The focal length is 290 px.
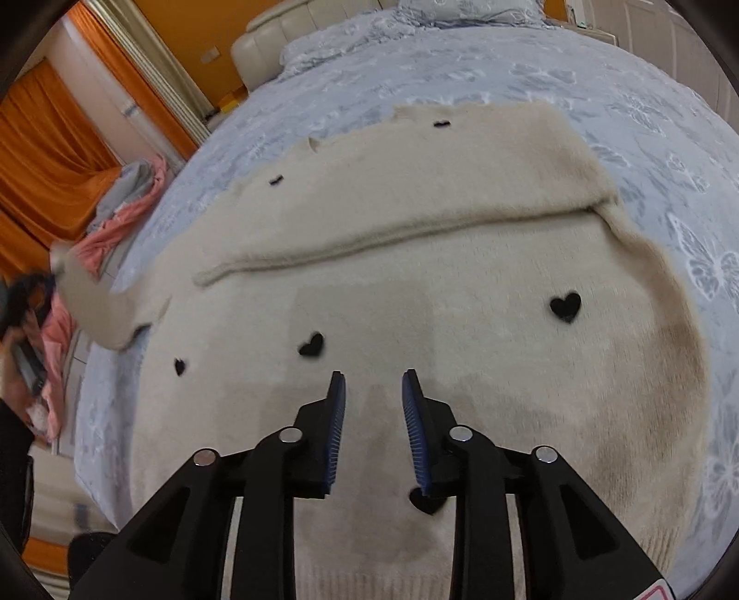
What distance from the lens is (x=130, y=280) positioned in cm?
45.2

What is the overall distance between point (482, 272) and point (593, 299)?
76mm

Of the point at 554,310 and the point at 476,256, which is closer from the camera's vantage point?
the point at 554,310

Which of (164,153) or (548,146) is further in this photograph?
(164,153)

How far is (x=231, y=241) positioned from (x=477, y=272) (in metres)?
0.29

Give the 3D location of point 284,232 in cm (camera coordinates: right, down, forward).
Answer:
(-8.8, -8.0, 27.6)

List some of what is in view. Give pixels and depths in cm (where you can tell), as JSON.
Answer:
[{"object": "cream knit sweater", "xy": [415, 295], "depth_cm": 18.3}, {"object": "pale blue butterfly-print cover", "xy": [647, 115]}, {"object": "cream headboard", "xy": [287, 27]}]

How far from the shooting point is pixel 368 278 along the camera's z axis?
20.4 cm

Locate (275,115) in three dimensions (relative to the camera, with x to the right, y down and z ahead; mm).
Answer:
(-260, -533, 616)

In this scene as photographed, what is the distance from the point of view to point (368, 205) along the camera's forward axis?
248 millimetres

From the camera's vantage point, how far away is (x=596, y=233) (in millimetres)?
157

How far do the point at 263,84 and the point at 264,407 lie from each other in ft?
6.11

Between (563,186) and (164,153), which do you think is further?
(164,153)

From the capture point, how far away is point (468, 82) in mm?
353

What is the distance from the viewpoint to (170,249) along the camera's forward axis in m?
0.41

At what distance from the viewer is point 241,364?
21.0cm

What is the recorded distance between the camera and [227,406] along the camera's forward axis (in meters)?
0.20

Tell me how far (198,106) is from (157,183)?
0.81 metres
